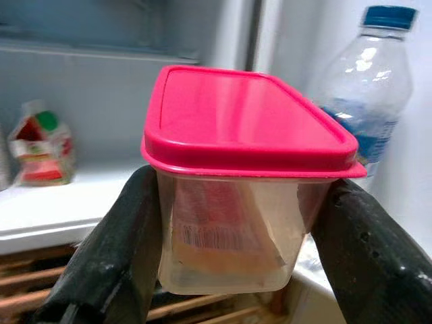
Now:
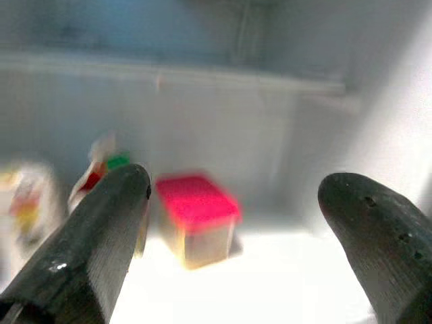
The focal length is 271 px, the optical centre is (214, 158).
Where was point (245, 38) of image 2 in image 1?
[148, 29]
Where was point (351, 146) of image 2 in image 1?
hidden
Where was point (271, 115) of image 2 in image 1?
hidden
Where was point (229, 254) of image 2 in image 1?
hidden
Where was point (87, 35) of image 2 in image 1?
[13, 24]
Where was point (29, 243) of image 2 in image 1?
out of view
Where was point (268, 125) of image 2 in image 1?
hidden
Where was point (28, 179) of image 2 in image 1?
out of view
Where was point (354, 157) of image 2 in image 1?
hidden
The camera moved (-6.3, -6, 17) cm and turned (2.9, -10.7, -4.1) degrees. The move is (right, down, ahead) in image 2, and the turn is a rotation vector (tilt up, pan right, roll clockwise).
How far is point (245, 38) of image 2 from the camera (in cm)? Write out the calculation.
Same point in image 1: (148, 29)
Lens distortion: small
With the camera's turn undone = (148, 29) rotated by (-2.9, 10.7, 4.1) degrees = (209, 46)
Disparity in x = 209 - 245 = -36 px
Pixels from centre = 209 - 214 = -5 px
Depth = (focal length · move right - pixels from centre · move ahead) / disparity = (271 · (-6.3) - (-5) · 17) / (-36) = (-1707.3 - (-85)) / (-36) = -1622.3 / (-36) = 45.1 cm
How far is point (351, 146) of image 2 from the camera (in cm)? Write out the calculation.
Same point in image 1: hidden, so can't triangulate
Estimated depth ≈ 27.2 cm
